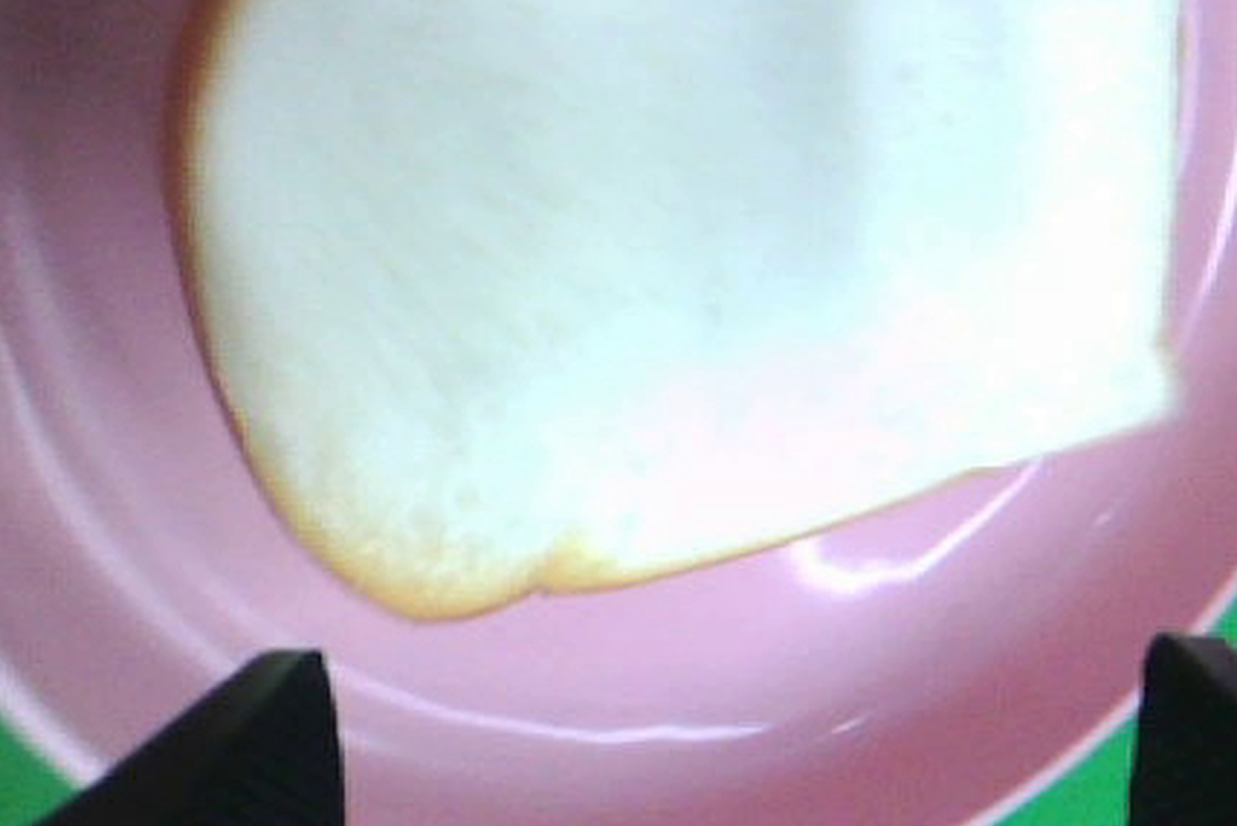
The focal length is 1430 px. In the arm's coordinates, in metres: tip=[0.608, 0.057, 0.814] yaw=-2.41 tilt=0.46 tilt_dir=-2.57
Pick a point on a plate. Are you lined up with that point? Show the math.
Plate: at (711, 752)
Where the gripper would land: (520, 465)
Gap right in the picture ≈ 0.032 m
Gap up in the picture ≈ -0.062 m
Picture right, in the arm's axes = (cos(yaw), sin(yaw)) = (cos(-2.41), sin(-2.41)) = (-0.744, -0.668)
Picture up, in the arm's axes = (-sin(yaw), cos(yaw)) = (0.668, -0.744)
Move = gap right × picture right + gap up × picture up = 0.032 × (-0.744, -0.668) + (-0.062) × (0.668, -0.744) = (-0.065, 0.025) m
New position = tip + move = (0.608, 0.057) + (-0.065, 0.025) = (0.543, 0.082) m
Distance to move = √((-0.065)² + 0.025²) = 0.070 m
Lined up (within 0.02 m)? 0.070 ≥ 0.02, so no
